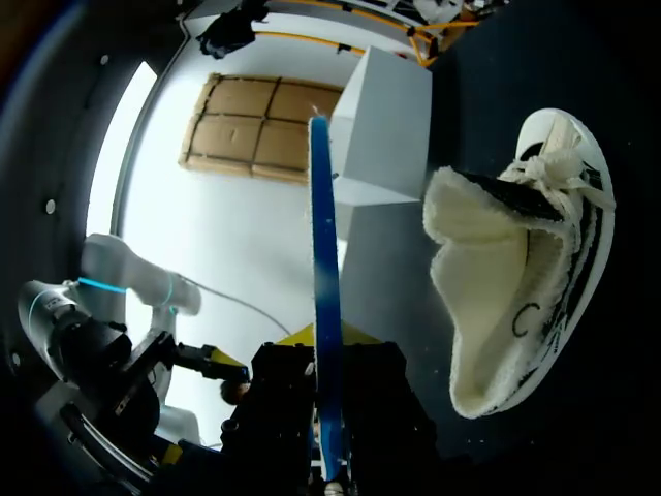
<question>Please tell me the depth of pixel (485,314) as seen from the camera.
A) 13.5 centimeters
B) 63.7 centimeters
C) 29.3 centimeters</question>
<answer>A</answer>
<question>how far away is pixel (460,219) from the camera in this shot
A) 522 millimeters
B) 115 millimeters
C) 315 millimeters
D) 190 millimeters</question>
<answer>B</answer>
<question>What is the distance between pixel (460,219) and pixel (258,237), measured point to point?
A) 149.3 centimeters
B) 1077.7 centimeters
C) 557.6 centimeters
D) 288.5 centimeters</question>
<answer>A</answer>
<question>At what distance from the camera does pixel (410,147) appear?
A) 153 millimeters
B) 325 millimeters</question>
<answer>B</answer>
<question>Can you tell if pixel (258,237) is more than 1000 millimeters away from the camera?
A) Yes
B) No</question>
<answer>A</answer>
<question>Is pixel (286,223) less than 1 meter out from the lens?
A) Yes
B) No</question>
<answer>B</answer>
